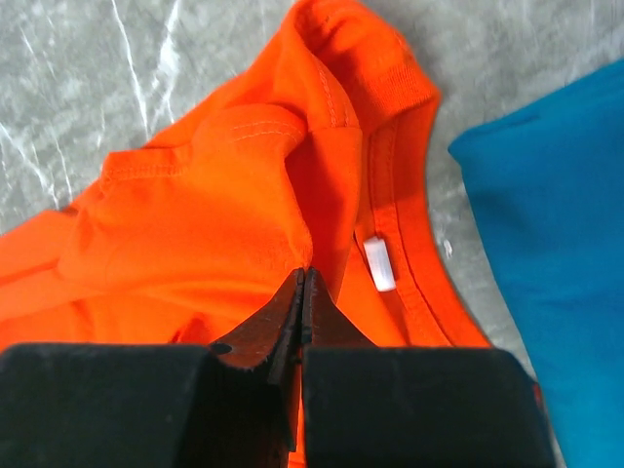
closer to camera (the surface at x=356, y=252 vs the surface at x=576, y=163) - the surface at x=576, y=163
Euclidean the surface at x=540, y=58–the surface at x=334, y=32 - 9.0 cm
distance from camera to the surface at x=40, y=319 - 29.3 cm
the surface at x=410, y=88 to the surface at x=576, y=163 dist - 7.4 cm
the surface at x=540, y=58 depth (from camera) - 16.2 cm
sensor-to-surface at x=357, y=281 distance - 20.5 cm
